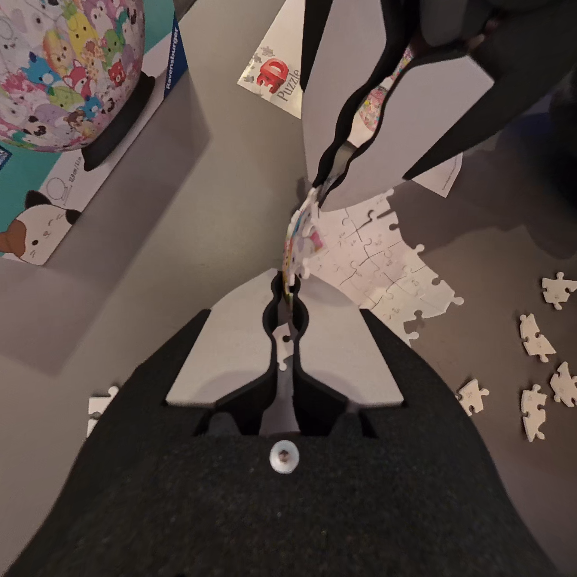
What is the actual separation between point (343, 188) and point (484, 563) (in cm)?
13.5

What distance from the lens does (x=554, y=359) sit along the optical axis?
0.732 feet

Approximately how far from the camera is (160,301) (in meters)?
0.176

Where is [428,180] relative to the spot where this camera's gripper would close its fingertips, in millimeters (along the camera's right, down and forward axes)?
(131, -90, 81)

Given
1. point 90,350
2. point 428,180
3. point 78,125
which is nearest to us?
point 78,125

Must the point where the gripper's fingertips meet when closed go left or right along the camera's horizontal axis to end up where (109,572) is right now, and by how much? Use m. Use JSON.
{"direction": "left", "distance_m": 0.025}

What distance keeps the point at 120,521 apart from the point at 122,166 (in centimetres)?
21.5

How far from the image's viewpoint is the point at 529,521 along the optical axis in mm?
201

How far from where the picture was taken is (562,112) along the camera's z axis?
8.33 inches

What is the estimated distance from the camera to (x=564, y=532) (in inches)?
8.04

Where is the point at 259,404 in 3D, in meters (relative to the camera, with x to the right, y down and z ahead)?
(-0.009, 0.034, 0.072)

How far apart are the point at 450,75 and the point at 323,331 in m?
0.097

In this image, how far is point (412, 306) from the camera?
7.09 inches

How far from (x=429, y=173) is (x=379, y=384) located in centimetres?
23.2

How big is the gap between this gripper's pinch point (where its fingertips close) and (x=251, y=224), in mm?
70

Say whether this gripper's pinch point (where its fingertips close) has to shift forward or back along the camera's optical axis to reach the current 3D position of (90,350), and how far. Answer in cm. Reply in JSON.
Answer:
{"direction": "forward", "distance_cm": 2.2}

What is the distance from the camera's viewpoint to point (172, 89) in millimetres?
193

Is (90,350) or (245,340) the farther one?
(90,350)

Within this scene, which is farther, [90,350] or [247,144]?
[247,144]

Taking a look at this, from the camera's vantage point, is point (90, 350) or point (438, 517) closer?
point (438, 517)

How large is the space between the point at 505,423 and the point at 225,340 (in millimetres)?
263

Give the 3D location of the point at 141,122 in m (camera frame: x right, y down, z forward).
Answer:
(-0.111, -0.125, 0.182)

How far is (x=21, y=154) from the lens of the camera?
12.2 centimetres

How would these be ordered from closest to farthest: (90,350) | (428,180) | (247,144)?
(90,350) → (247,144) → (428,180)

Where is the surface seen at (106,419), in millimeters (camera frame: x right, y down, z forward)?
(-44, 32, 59)

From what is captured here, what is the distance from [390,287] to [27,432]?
26.5 centimetres

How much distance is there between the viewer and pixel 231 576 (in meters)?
0.036
